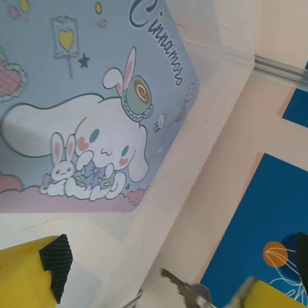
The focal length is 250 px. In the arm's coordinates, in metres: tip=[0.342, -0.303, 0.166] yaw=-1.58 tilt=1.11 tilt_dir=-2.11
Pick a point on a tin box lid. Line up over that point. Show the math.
Tin box lid: at (68, 109)
Spot straight below the gripper: (47, 170)
Error right in the image ≈ 0.023 m
Error up in the image ≈ 0.019 m
Image right, in the arm's axes = (cos(yaw), sin(yaw)) = (cos(-1.58), sin(-1.58)) = (-0.009, -1.000)
Image up, in the arm's axes = (-sin(yaw), cos(yaw)) = (1.000, -0.009)
Move = error right × image right + error up × image up = 0.023 × (-0.009, -1.000) + 0.019 × (1.000, -0.009) = (0.019, -0.023) m
Target = tip + move = (0.342, -0.303) + (0.019, -0.023) = (0.361, -0.326) m
Length of the move = √(0.019² + (-0.023)²) = 0.030 m
Lined up before moving (within 0.02 m)? 0.030 ≥ 0.02, so no
